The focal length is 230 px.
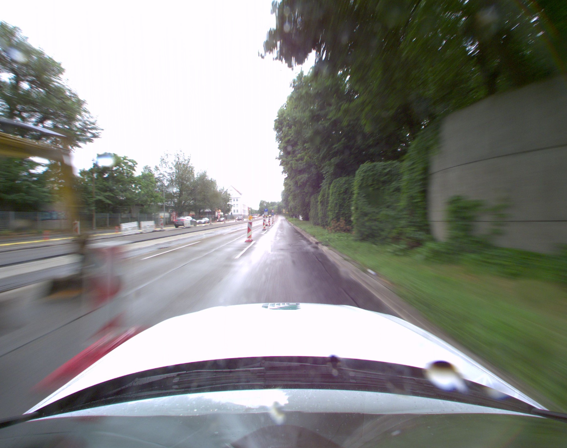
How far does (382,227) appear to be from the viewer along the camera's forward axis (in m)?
9.32

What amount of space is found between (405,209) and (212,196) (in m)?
63.5

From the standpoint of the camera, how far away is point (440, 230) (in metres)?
7.25

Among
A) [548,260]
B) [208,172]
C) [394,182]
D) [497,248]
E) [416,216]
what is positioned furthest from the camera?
[208,172]

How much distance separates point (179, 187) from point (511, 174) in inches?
2521

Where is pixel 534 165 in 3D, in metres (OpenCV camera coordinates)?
(5.41, -1.25, 5.14)

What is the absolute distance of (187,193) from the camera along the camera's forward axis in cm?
6100

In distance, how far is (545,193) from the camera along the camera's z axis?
199 inches

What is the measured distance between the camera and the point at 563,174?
489 cm

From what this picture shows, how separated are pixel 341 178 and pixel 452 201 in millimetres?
12293

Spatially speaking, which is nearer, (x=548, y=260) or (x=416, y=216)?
(x=548, y=260)

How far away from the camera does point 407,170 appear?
340 inches

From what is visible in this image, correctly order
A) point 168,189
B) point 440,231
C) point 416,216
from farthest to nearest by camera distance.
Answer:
point 168,189
point 416,216
point 440,231

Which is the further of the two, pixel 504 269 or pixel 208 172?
pixel 208 172

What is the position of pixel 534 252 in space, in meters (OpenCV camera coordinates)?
(5.35, 0.59, 5.15)

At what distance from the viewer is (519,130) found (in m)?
5.27

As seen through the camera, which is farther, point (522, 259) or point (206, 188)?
point (206, 188)

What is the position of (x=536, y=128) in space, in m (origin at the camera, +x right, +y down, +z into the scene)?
(5.43, -2.04, 5.08)

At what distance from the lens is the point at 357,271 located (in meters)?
5.91

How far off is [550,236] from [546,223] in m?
0.28

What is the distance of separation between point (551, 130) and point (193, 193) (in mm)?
66901

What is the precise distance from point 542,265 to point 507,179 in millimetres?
1984

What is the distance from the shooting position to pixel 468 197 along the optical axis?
6.21m
